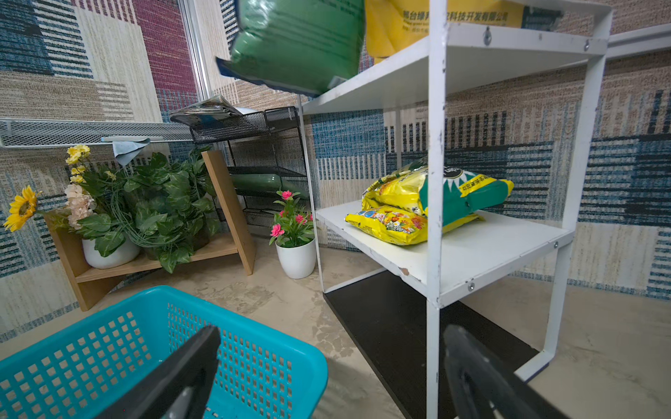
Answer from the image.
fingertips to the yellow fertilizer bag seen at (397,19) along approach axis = 16.7 centimetres.
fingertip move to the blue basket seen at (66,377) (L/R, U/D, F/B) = Left 32.8 centimetres, down 21.6 centimetres and forward 10.7 centimetres.
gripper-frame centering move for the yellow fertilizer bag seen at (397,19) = Right 5.0 centimetres and up 12.9 centimetres.
